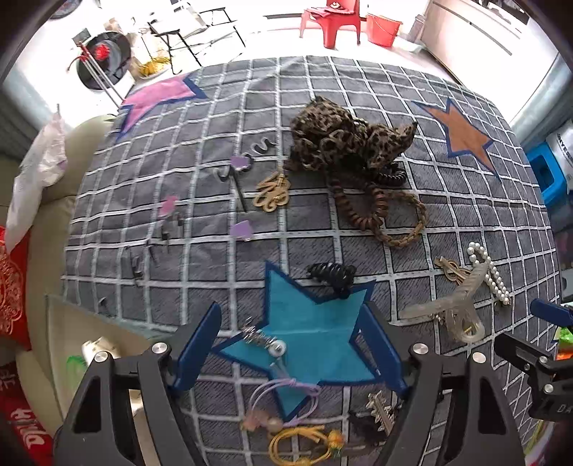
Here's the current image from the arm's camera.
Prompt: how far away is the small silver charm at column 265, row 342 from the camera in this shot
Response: ~15.8 centimeters

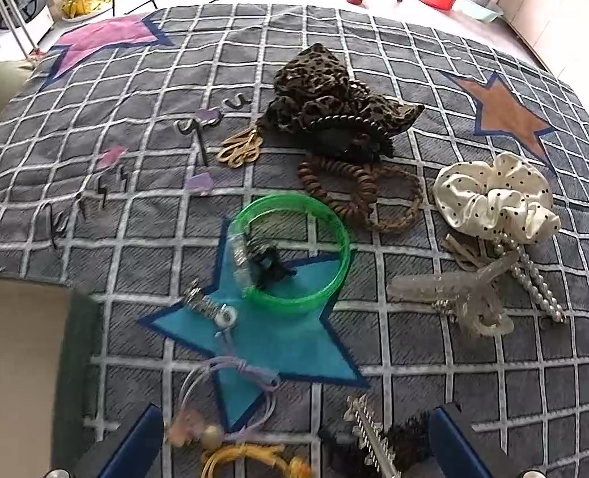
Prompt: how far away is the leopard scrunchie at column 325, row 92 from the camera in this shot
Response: ~24.7 centimeters

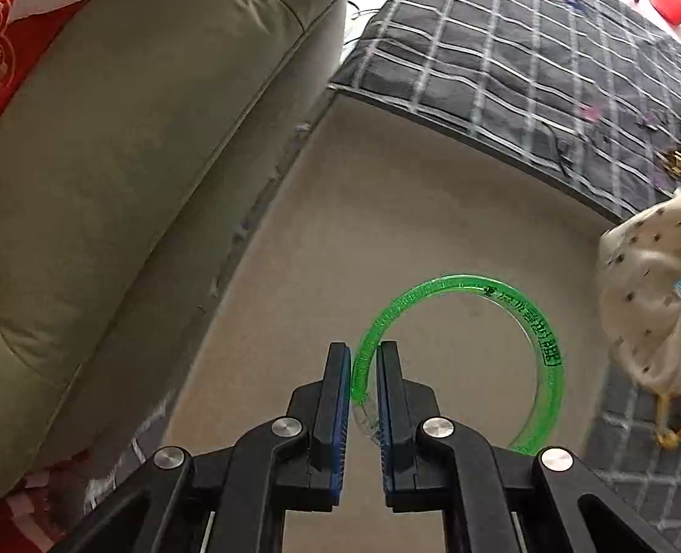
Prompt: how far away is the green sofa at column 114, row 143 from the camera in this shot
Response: ~33.9 centimeters

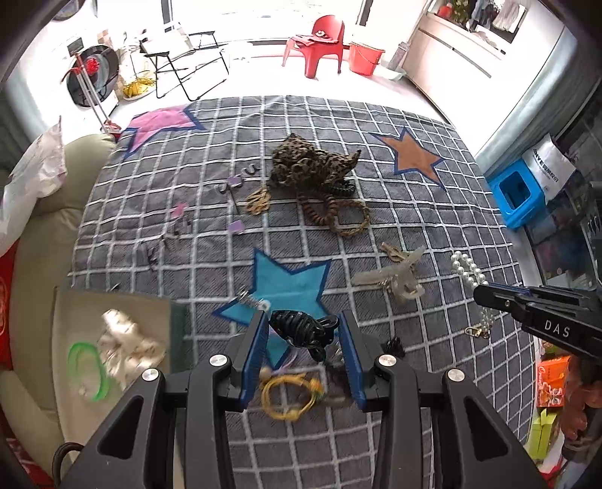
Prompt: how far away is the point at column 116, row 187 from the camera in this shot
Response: ~26.8 centimeters

